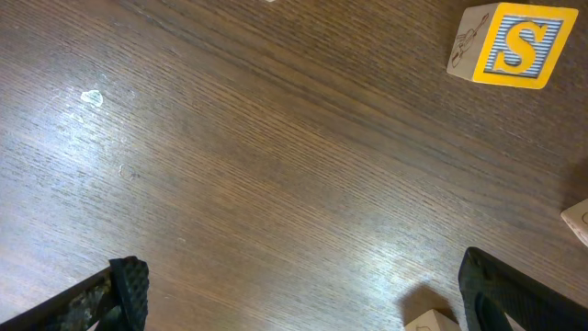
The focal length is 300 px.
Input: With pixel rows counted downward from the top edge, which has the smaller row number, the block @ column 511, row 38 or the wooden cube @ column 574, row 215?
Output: the block
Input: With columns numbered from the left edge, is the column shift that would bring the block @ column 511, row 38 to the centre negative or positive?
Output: negative
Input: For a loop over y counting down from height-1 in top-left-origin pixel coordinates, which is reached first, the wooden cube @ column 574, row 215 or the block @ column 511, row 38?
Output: the wooden cube
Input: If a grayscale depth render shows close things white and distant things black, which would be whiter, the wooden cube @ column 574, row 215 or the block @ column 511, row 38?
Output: the block
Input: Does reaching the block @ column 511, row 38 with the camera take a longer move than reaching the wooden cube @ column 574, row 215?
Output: no
